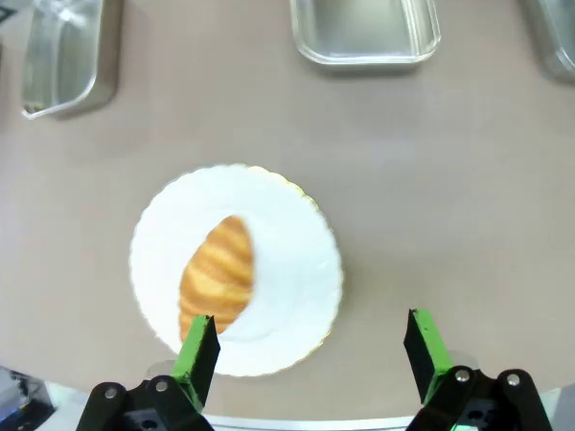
### i need the depth for the spot at (501, 255)
(Unit: centimetres)
~31 cm.

### Report the point-to-point distance between the spot at (354, 370) and the spot at (439, 285). (Unit: centimetres)
~13 cm.

### what depth is the spot at (354, 370) at
(Unit: centimetres)
~34 cm.

### Find which of the spot at (439, 285) and the spot at (110, 296) lies farther from the camera.
The spot at (110, 296).

